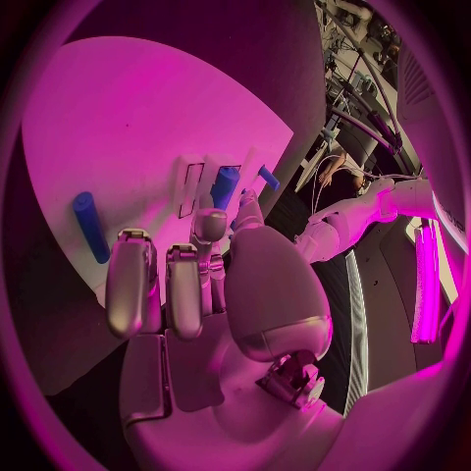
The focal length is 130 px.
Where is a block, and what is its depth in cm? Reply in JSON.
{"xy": [226, 183], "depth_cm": 13.2}
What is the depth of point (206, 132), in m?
0.105
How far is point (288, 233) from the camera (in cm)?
158.7
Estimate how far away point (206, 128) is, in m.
0.102
